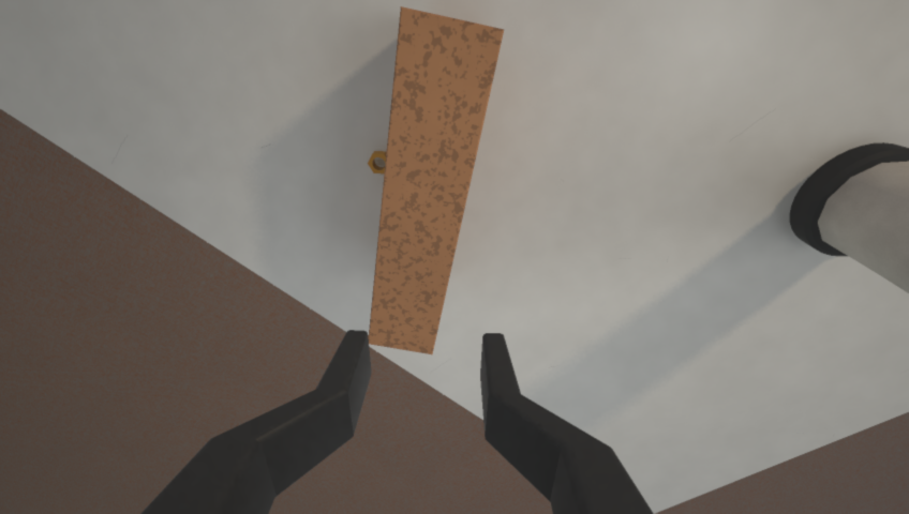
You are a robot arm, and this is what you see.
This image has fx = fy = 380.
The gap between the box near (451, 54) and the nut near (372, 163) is 1.2 cm.
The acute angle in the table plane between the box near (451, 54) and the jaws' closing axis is 80 degrees.
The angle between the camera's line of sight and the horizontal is 59 degrees.
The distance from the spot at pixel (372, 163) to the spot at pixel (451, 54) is 14.6 cm.
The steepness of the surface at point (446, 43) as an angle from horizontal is 0 degrees.
